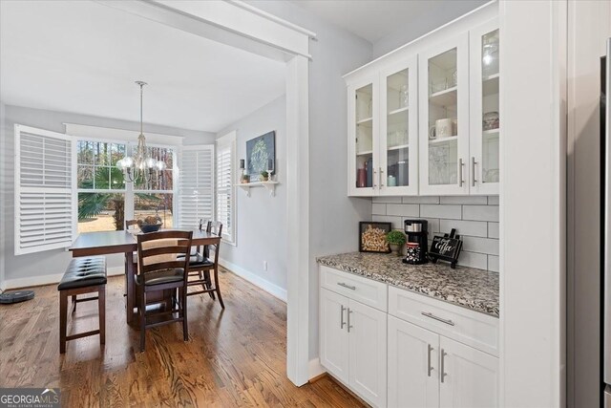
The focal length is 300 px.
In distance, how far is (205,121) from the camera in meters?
5.08

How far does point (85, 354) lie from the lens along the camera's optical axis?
2469 mm

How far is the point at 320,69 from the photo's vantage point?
2.18m

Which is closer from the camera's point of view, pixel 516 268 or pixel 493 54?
pixel 516 268

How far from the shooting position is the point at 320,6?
2070 mm

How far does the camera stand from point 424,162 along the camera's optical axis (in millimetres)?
1849

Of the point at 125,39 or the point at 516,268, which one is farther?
the point at 125,39

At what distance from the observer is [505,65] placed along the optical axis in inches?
41.8

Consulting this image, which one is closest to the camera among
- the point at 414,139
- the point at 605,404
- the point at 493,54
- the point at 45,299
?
the point at 605,404

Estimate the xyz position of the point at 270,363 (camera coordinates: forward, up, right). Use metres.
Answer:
(2.34, -1.26, -0.28)

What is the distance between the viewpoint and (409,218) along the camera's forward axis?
226 centimetres

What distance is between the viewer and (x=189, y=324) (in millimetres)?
3082

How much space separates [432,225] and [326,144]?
0.96 m

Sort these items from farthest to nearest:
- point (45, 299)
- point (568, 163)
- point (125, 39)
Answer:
point (45, 299) > point (125, 39) > point (568, 163)

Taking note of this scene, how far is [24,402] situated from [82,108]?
391cm

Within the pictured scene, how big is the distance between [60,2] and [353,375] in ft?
10.2

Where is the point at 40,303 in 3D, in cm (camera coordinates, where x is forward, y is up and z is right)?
(365, -122, -326)

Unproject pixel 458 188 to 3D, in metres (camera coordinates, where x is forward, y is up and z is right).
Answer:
(1.67, 0.09, 0.86)

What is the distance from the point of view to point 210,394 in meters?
1.97

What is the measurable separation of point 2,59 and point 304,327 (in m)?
3.72

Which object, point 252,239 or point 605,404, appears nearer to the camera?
point 605,404

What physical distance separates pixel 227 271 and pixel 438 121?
4422 millimetres

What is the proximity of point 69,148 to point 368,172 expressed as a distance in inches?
188
